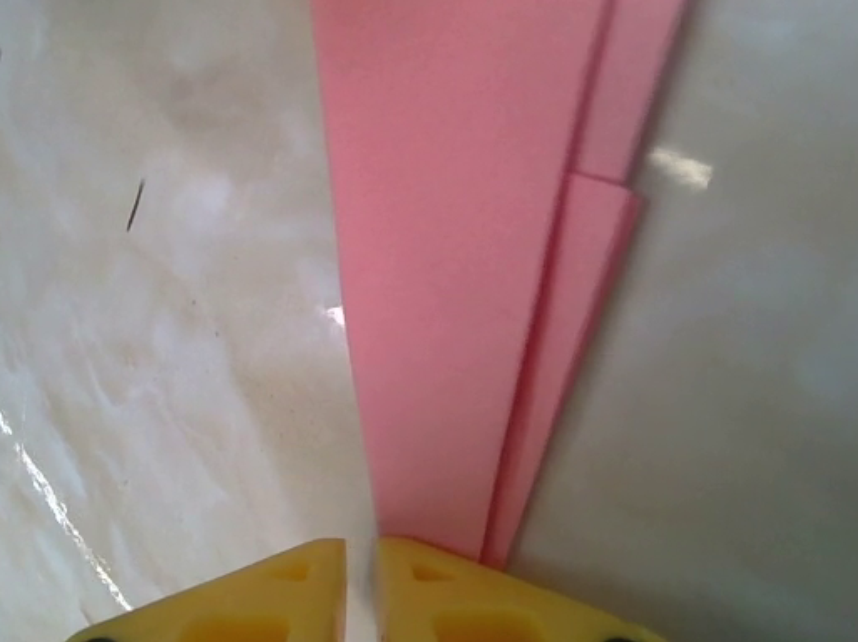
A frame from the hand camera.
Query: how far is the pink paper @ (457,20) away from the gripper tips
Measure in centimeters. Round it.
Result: 7 centimeters
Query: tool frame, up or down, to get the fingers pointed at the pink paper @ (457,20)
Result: up
